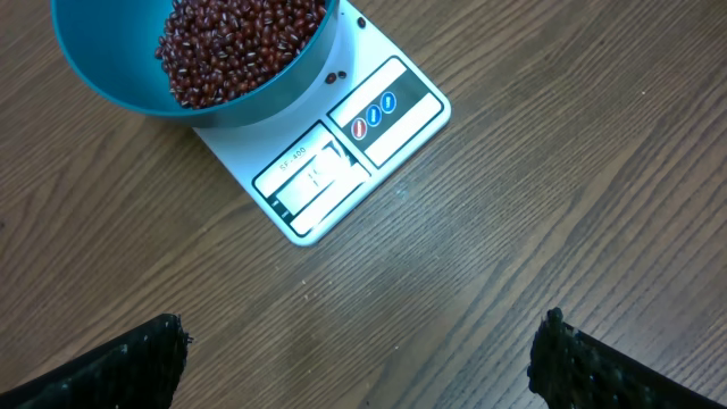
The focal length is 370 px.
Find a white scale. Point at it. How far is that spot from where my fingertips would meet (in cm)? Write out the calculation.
Where the fingertips would meet: pixel (361, 336), depth ≈ 9.5 cm
White scale: pixel (311, 158), depth ≈ 26.5 cm
Forward = object depth - fingertip depth = 26.5 - 9.5 = 17.0 cm
Right of the fingertips ≈ -3.7 cm
Down from the fingertips ≈ -6.7 cm
Total distance = √(forward² + right² + down²) = √(17.0² + (-3.7)² + (-6.7)²) = 18.6 cm
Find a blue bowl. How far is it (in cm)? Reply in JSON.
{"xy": [109, 30], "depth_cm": 23.3}
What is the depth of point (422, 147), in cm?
27.8
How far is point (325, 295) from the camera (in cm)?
26.7
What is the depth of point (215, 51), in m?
0.247
